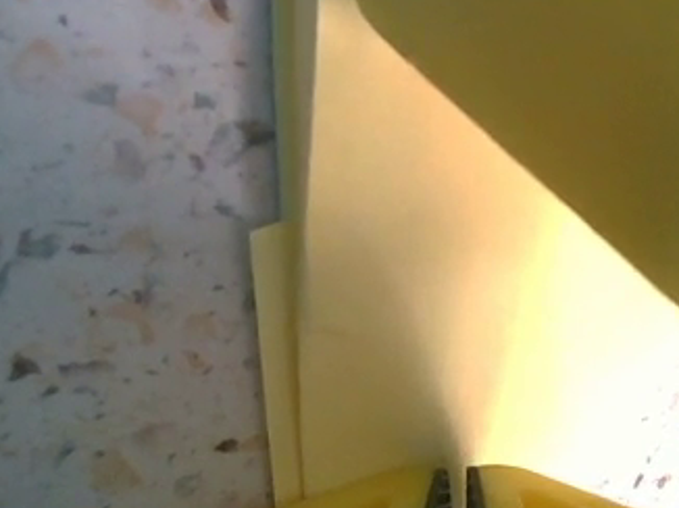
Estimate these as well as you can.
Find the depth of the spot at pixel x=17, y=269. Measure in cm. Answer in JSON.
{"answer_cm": 6.4}

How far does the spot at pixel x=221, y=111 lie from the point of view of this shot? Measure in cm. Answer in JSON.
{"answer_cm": 6.8}

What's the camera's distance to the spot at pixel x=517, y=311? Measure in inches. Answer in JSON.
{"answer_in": 3.7}

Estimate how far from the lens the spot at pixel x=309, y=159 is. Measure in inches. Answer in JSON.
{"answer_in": 2.8}

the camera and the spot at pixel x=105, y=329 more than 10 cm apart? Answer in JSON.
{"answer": false}

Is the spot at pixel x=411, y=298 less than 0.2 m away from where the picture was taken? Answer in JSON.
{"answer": true}

